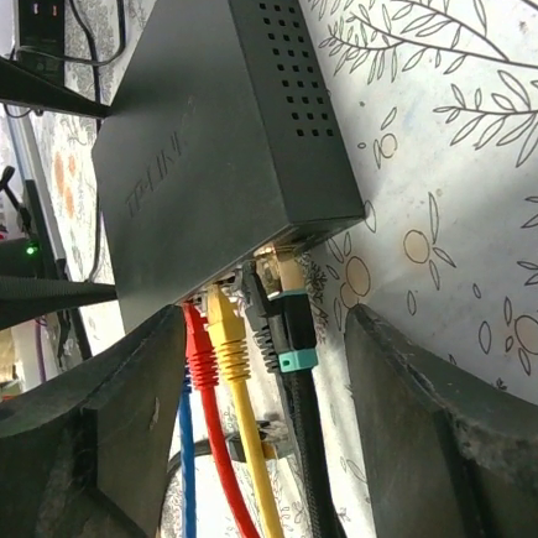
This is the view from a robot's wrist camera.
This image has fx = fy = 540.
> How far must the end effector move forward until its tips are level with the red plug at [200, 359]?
About 2.0 cm
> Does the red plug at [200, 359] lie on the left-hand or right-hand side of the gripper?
Left
